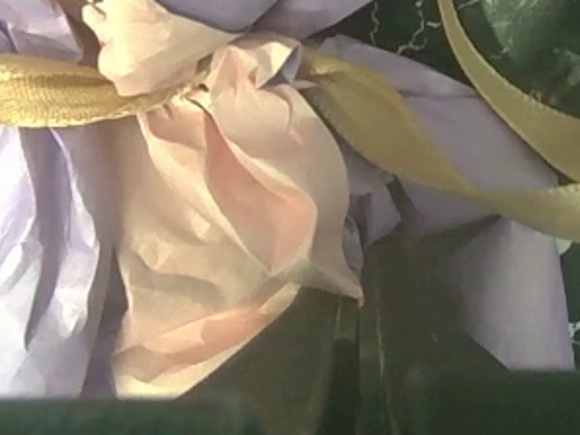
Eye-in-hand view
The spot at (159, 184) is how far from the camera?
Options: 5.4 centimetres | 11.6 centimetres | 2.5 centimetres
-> 11.6 centimetres
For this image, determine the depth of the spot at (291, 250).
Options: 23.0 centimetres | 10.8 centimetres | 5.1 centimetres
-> 10.8 centimetres
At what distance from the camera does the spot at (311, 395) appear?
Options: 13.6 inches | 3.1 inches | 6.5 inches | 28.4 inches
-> 3.1 inches
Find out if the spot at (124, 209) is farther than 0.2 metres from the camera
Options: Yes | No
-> No
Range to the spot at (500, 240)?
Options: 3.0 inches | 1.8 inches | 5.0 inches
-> 5.0 inches
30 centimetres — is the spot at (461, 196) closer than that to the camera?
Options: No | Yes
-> Yes
